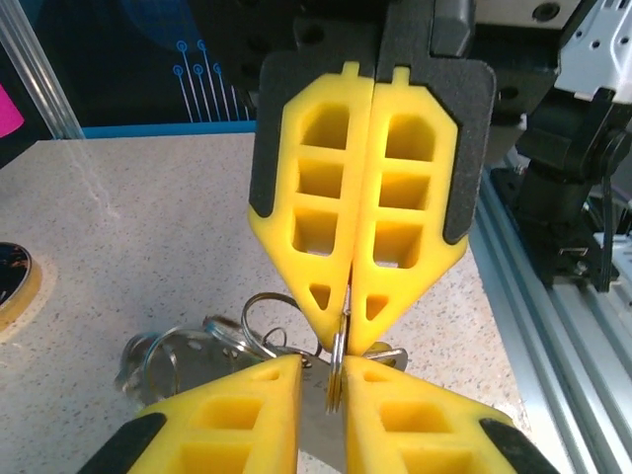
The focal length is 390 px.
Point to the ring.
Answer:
(338,370)

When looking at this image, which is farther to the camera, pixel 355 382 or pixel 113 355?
pixel 113 355

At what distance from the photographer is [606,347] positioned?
1.012ft

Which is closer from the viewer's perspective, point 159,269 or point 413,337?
point 413,337

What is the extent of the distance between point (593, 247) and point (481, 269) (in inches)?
4.47

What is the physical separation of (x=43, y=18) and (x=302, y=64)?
77.4cm

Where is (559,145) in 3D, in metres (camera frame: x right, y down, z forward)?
(0.218, -0.081, 0.341)

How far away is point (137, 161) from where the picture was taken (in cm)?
61.0

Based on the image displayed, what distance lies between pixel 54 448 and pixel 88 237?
0.260 metres

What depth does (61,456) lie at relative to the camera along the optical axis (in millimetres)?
274

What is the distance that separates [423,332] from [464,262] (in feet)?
0.331

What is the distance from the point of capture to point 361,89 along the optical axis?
0.086 metres

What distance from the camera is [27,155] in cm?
65.3

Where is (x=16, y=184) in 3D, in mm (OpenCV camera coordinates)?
(-458, -80, 581)

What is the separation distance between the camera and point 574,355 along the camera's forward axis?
1.000 feet

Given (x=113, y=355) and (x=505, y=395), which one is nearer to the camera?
(x=505, y=395)

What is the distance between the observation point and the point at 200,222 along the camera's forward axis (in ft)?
1.561

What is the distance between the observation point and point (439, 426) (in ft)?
0.220
